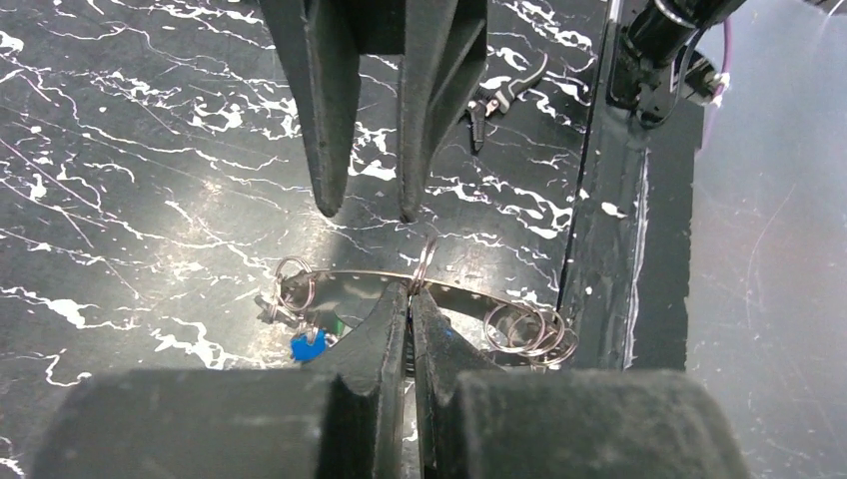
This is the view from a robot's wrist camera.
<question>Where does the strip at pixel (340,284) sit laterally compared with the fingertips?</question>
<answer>Something like 5.6cm to the left.</answer>
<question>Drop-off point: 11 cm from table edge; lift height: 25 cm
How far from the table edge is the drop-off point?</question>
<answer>11 cm</answer>
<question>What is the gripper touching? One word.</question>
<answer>Ring</answer>
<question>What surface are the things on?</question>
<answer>They are on a black surface with white marble-like veins.</answer>
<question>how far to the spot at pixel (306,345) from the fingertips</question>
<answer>About 18.8cm.</answer>
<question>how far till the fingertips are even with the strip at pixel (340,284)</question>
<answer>The strip at pixel (340,284) is 10.6cm ahead.</answer>
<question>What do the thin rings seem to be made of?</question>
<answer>Shiny metal</answer>
